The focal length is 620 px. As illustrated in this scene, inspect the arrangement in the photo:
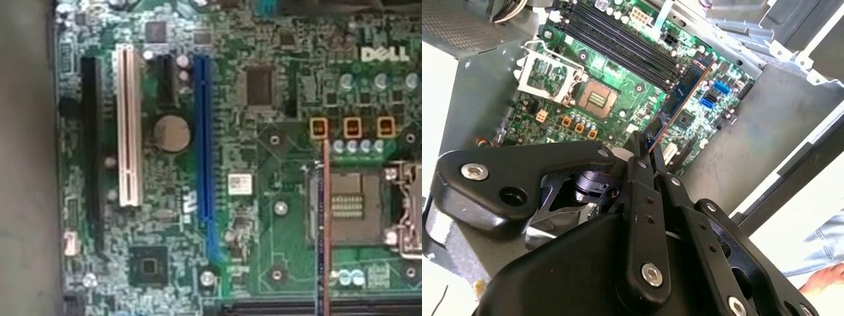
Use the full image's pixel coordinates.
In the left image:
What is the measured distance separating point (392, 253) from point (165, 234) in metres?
0.127

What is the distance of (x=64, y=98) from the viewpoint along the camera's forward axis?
0.350 meters

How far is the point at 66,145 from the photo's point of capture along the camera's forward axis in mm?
354

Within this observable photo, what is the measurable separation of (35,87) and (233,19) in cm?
11.2

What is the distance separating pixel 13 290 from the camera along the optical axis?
0.297 metres

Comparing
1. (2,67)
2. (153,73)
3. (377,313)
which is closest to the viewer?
(2,67)

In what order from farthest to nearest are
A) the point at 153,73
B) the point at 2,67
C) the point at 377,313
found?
the point at 153,73 > the point at 377,313 > the point at 2,67

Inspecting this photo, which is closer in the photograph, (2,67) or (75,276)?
(2,67)

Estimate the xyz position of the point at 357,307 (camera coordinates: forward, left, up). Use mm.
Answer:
(327, -81, -82)

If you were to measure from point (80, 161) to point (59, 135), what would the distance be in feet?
0.062

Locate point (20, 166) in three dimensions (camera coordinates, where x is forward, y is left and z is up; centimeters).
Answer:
(31.2, 9.2, -0.5)

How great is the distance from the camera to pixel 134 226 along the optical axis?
0.348 m

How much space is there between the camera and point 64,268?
35.1cm

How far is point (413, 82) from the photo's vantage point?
0.325 metres

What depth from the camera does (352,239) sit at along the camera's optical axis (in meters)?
0.331

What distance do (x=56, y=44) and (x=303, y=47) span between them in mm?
136

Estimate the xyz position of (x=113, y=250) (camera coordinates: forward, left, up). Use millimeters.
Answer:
(349, 54, -52)

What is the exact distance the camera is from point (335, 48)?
33.7 cm

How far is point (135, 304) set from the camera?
13.65 inches

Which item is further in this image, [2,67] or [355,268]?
[355,268]

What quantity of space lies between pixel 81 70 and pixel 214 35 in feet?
0.247

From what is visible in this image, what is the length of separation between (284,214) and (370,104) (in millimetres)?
77
